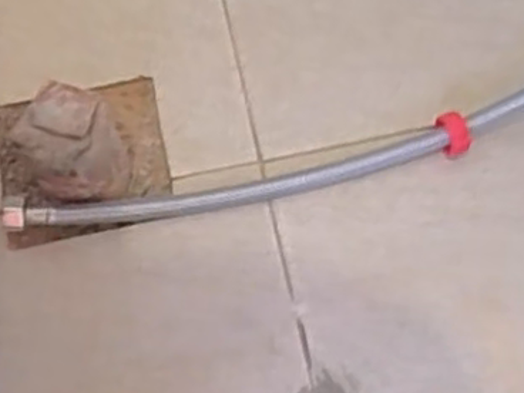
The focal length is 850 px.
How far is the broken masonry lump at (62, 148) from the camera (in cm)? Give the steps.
Opposite edges: (7, 139), (123, 139)
Actual size ≈ 7.1 cm
Apparent size = 123 − 7 = 116 px
Distance from the camera = focal length × actual size ÷ apparent size = 850 × 7.1 ÷ 116 = 52.0 cm
